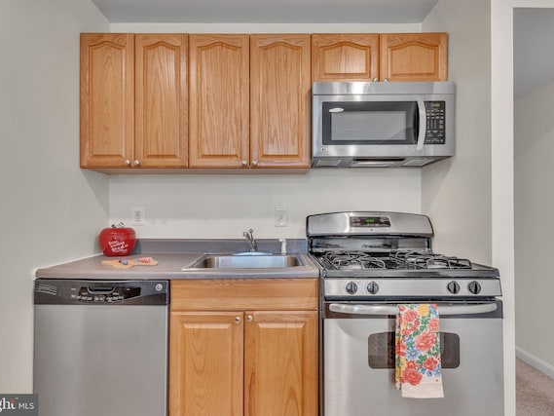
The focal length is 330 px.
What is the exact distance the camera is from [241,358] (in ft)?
4.97

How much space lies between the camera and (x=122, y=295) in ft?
4.94

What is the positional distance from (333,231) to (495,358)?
102cm

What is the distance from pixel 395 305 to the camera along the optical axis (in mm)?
1440

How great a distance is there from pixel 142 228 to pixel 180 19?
4.43 feet

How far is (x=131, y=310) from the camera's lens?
1.50 metres

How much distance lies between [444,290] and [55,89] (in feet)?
6.76

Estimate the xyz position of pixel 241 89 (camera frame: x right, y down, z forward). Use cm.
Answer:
(-19, -66, 186)

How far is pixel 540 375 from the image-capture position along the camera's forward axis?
2574mm

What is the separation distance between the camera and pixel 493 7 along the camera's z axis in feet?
4.95

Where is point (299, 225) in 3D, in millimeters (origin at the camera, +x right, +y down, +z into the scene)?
(148, 116, 2203)

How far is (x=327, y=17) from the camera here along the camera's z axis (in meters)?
2.08

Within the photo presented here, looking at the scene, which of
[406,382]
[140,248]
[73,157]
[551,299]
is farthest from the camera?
[551,299]

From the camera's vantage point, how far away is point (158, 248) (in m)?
2.16

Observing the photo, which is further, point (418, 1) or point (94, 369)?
point (418, 1)

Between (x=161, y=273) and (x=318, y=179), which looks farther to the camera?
(x=318, y=179)

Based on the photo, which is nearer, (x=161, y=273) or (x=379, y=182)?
(x=161, y=273)

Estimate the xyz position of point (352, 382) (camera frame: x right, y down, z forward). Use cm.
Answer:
(33, 76, 145)

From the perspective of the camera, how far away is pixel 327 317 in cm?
146

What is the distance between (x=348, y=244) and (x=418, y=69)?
3.57 ft

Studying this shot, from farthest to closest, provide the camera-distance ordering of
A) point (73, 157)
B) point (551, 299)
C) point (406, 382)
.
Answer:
point (551, 299), point (73, 157), point (406, 382)

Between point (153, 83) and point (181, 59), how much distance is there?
0.20 m

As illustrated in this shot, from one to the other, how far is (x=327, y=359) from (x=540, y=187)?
96.5 inches
